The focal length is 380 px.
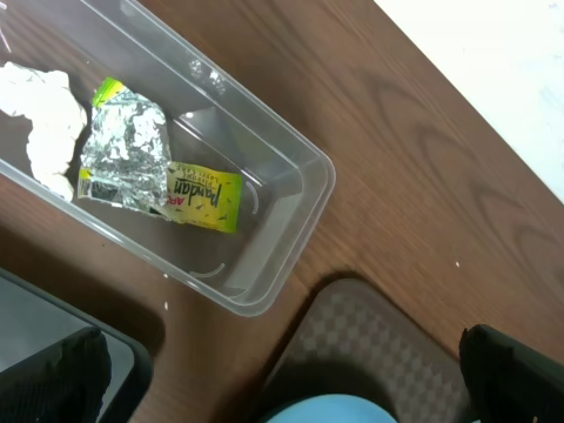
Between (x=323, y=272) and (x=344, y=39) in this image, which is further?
(x=344, y=39)

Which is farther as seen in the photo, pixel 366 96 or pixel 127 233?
pixel 366 96

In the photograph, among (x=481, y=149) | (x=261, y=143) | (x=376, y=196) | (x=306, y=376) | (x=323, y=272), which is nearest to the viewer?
(x=261, y=143)

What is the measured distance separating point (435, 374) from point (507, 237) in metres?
0.218

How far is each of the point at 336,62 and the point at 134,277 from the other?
0.314 m

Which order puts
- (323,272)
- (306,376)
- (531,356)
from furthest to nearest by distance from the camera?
1. (323,272)
2. (306,376)
3. (531,356)

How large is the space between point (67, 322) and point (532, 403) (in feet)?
0.983

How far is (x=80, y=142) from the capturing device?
0.964 ft

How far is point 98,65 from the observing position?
31.9 centimetres

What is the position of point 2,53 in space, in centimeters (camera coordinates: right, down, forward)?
(-21.7, -12.3, 29.3)

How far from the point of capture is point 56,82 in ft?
0.896

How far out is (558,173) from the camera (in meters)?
0.536

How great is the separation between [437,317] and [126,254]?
34.2 cm

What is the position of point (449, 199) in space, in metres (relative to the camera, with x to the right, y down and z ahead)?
(0.208, -0.015, 0.474)

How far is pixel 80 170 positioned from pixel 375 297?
0.297 metres

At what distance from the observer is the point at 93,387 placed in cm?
8.9

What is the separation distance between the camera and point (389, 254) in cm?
42.1

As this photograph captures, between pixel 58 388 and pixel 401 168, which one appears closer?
pixel 58 388

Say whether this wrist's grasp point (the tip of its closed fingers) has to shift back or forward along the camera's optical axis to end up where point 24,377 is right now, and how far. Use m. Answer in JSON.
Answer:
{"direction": "back", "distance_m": 0.027}

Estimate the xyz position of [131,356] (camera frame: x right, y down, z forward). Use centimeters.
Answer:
(-11.6, 11.2, 29.1)

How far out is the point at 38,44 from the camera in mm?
304

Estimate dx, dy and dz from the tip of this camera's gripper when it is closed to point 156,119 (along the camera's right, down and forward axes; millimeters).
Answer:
(-94, -104, 193)

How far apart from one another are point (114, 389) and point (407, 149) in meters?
0.387

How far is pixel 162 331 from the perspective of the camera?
1.019 feet

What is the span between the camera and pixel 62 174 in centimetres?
28.2

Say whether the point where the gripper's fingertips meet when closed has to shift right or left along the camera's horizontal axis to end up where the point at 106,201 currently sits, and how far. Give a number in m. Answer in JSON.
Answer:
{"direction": "left", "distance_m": 0.134}

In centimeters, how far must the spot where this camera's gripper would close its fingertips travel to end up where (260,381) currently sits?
27.0
